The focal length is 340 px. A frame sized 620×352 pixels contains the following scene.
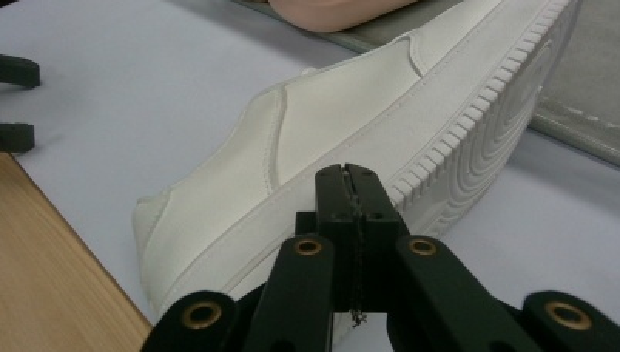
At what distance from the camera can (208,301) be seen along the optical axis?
0.197 ft

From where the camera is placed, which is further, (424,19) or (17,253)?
(424,19)

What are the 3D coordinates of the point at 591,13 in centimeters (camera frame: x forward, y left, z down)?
(30.8, -26.4, -15.2)

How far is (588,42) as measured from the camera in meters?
0.28

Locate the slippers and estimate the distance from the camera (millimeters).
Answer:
(335, 3), 288 millimeters

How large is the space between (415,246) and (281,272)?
31 mm

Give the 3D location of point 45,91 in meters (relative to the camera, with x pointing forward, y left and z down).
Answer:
(0.304, 0.241, -0.077)

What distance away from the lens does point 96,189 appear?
238mm

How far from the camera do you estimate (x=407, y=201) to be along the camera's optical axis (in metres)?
0.12

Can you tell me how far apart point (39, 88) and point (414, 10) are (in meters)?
0.36

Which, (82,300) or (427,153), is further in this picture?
(82,300)

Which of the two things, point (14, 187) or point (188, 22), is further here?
point (188, 22)

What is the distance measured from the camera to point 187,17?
358mm

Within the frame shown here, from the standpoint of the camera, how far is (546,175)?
0.22 meters

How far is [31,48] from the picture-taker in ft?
1.13

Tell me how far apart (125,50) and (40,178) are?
15.3 centimetres

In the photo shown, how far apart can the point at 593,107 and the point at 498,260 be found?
5.96 inches

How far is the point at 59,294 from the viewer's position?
0.713ft

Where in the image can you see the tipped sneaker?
[358,119]
